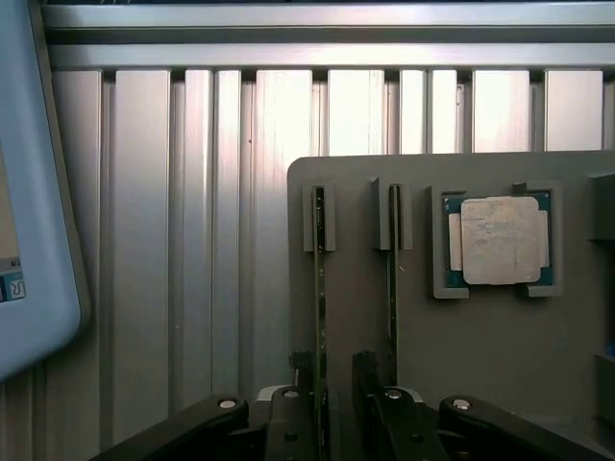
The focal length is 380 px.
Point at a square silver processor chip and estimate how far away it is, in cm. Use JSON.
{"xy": [499, 241], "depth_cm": 18.6}
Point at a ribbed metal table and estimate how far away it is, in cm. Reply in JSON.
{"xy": [192, 241], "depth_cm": 21.1}
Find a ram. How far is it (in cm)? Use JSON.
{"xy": [318, 287], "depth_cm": 17.9}
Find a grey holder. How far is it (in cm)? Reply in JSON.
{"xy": [481, 365], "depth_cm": 19.9}
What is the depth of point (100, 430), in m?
0.21
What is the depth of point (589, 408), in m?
0.20
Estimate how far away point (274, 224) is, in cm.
20.9
